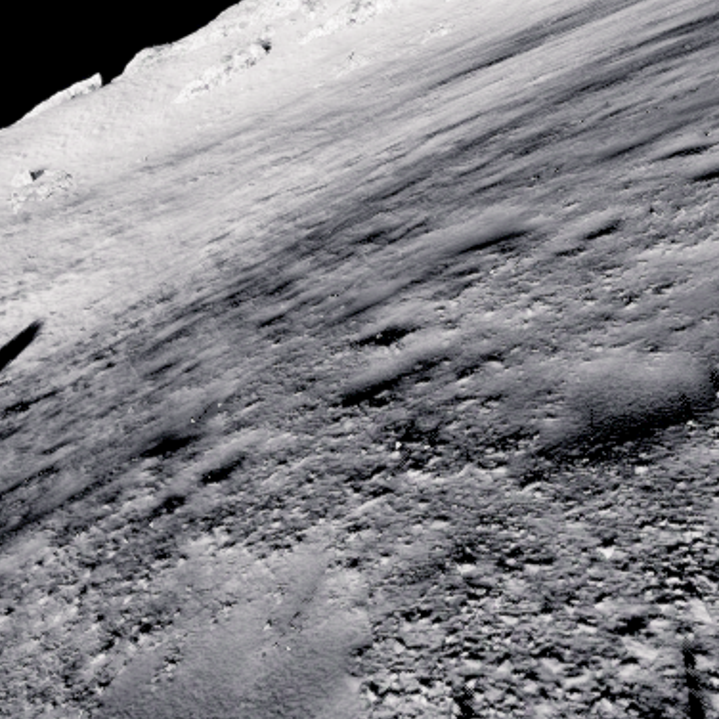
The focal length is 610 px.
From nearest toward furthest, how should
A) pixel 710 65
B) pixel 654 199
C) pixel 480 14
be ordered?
pixel 654 199
pixel 710 65
pixel 480 14

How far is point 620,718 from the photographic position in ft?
7.42

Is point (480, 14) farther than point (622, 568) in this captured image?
Yes

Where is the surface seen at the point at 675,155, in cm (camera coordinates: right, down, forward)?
(361, -236, 683)

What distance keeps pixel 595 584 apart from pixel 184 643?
217cm

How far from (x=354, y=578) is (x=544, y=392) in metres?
1.66

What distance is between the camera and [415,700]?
2.59 meters

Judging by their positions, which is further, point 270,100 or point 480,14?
point 270,100

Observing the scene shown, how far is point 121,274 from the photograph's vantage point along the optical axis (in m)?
30.1

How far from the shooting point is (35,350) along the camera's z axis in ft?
85.1

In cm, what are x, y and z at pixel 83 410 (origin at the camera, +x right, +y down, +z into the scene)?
(-481, 80, 1072)

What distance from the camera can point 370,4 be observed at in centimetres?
5993

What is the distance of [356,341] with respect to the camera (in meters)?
6.29

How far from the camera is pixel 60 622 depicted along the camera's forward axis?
4362mm

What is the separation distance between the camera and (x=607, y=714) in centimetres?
229

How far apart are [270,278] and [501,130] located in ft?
20.6

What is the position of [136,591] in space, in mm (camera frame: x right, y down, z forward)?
(-1456, 1462, 4220)

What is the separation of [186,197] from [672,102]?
107ft

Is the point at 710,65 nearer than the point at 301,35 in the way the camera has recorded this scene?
Yes

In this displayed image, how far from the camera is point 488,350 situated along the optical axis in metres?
4.91

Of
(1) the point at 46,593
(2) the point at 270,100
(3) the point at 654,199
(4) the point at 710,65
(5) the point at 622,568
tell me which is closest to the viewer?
(5) the point at 622,568

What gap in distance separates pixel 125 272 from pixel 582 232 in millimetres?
27961

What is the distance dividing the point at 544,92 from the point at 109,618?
15.1m
